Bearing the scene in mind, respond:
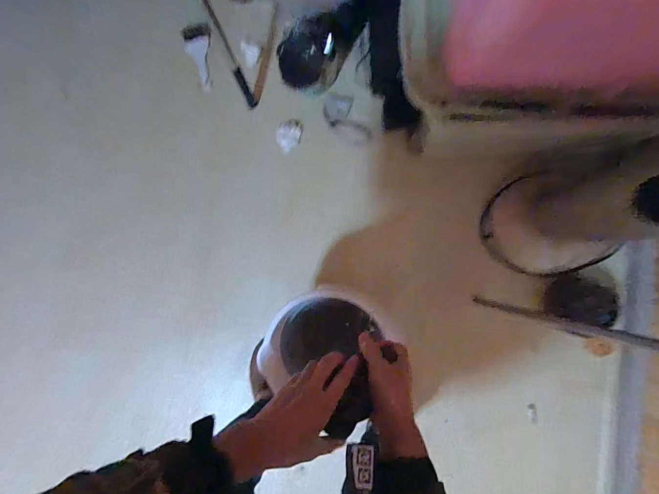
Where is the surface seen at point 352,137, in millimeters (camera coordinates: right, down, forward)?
(65, -309, 953)

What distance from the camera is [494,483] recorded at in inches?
36.10

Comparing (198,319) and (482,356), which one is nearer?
(482,356)

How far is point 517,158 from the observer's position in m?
0.835

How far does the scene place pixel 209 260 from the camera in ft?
3.414

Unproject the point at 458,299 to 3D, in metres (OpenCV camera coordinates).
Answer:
(0.369, 0.151, 0.970)

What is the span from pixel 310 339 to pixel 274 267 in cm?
32.0

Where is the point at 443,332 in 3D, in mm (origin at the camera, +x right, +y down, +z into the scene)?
(327, 246, 975)

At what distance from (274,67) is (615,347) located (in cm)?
114.9

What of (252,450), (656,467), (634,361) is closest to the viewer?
(252,450)

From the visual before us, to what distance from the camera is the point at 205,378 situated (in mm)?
1047

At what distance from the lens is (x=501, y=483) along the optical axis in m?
0.916

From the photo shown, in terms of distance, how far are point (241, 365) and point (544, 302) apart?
89.6 centimetres

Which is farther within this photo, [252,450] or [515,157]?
[515,157]

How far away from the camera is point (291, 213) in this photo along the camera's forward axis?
104.7 cm

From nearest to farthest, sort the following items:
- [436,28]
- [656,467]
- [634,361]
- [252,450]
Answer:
[252,450] < [436,28] < [656,467] < [634,361]

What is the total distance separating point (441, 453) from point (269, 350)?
1.970ft

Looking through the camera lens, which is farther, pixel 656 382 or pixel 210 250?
pixel 210 250

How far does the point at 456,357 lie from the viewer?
962 millimetres

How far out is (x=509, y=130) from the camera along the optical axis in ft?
2.668

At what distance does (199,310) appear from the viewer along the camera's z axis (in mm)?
1055

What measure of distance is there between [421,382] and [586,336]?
1.453 feet

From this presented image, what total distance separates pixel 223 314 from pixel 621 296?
1088 millimetres
